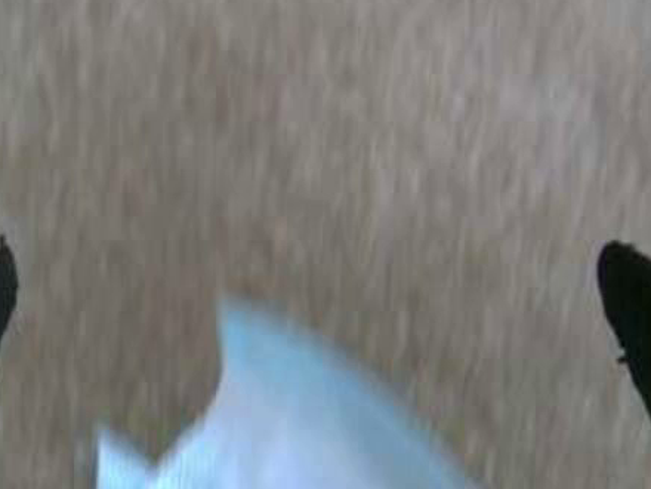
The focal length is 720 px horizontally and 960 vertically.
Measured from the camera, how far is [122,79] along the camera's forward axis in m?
0.24

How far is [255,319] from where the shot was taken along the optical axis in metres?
0.20

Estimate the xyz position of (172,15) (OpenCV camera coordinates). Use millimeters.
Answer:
(-54, -60, 250)

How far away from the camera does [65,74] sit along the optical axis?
0.786ft

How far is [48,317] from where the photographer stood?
0.20 metres

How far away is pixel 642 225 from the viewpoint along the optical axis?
0.22 meters

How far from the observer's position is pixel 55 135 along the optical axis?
229 millimetres

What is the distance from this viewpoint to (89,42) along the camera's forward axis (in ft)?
0.81

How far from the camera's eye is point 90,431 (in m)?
0.19

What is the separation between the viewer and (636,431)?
191 millimetres
